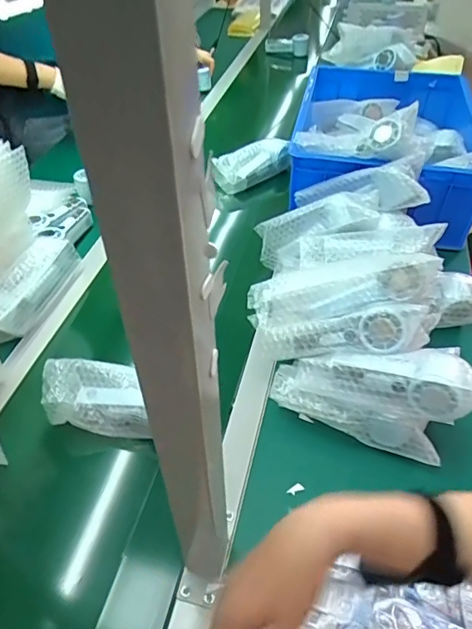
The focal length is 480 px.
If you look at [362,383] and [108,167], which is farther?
[362,383]

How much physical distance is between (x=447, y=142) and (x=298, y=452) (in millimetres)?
650

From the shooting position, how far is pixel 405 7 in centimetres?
134.0

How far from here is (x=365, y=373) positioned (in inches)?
22.16

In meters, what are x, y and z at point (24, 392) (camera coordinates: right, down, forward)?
(-0.324, 0.119, 0.729)

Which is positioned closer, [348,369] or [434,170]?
[348,369]

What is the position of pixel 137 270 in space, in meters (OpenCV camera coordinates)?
(-0.045, -0.020, 0.215)

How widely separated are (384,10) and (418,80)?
1.750 feet

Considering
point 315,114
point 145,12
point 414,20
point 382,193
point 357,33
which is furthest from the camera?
point 414,20

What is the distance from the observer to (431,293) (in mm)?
722

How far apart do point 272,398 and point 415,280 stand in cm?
22.9

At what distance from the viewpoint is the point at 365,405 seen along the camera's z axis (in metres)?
0.56

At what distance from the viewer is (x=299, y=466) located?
0.58 metres

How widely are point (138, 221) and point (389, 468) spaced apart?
493 millimetres

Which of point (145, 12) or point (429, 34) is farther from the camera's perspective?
point (429, 34)

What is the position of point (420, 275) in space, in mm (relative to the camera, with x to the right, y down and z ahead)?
(225, -47, 581)

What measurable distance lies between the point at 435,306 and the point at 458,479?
0.27 meters

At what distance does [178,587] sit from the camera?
488 millimetres

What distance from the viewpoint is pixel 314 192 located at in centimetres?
80.7

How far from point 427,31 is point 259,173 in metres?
0.82

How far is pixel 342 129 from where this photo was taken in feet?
3.16

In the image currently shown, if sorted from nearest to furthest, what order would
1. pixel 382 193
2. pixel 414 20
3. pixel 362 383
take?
1. pixel 362 383
2. pixel 382 193
3. pixel 414 20

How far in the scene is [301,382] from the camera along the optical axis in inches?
23.43
